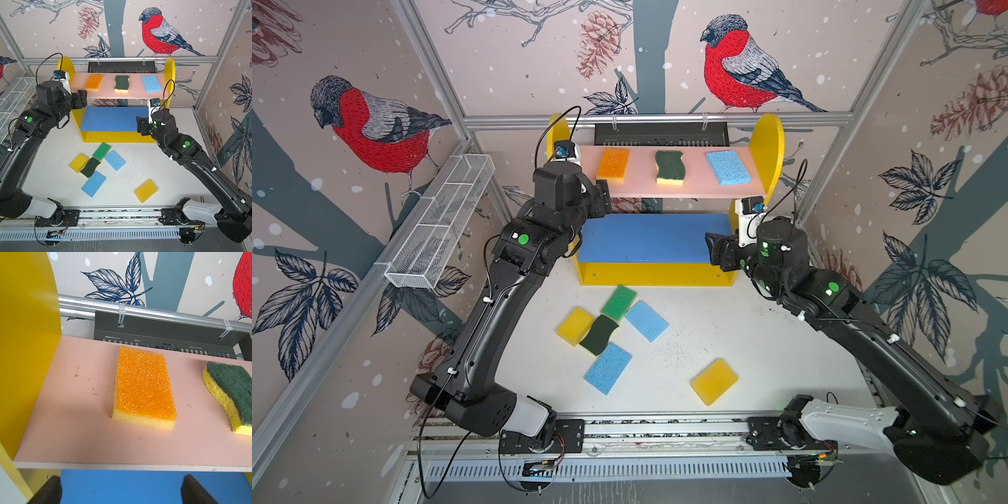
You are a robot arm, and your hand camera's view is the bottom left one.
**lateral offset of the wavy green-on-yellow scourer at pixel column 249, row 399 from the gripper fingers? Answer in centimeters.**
Right by 16.7 cm

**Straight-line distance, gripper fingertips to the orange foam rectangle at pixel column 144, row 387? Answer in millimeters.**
Around 117 mm

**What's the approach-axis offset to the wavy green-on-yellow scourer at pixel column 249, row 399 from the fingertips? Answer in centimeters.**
Around 11.7 cm

